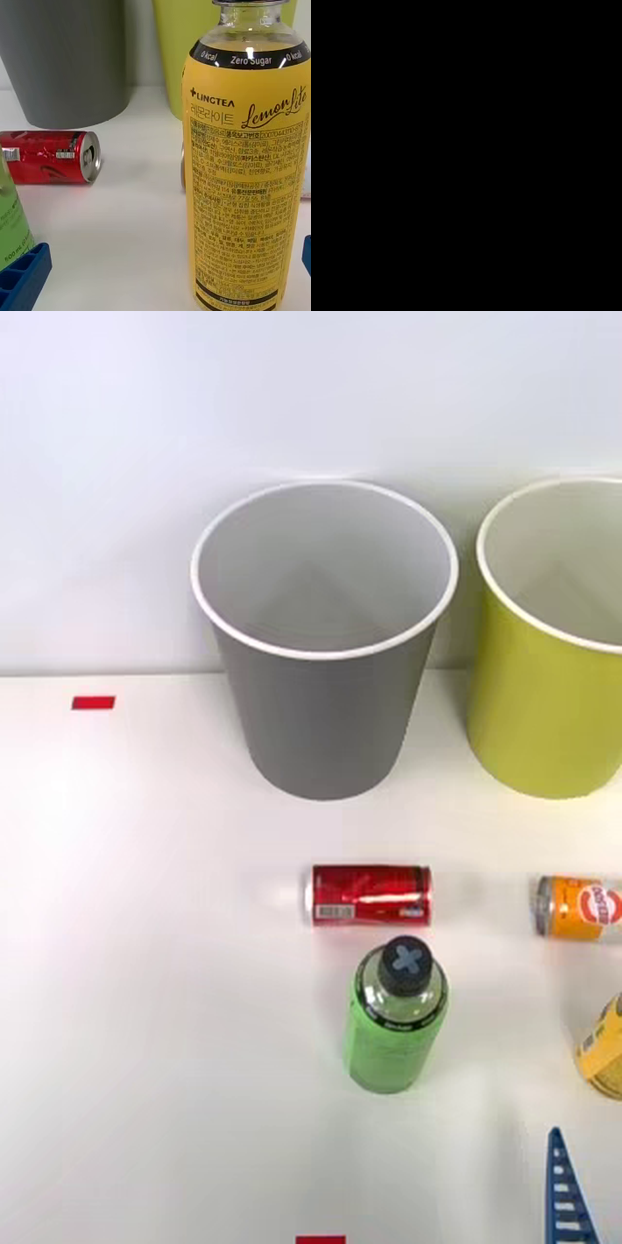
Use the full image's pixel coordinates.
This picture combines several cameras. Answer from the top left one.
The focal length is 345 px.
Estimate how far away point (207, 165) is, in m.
0.161
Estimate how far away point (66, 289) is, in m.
0.249
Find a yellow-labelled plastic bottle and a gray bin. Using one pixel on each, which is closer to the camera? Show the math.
Yellow-labelled plastic bottle: at (247, 157), depth: about 14.9 cm
Gray bin: at (60, 36), depth: about 40.7 cm
Depths: 14.9 < 40.7
Closer to the camera: yellow-labelled plastic bottle
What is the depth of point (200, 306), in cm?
22.7
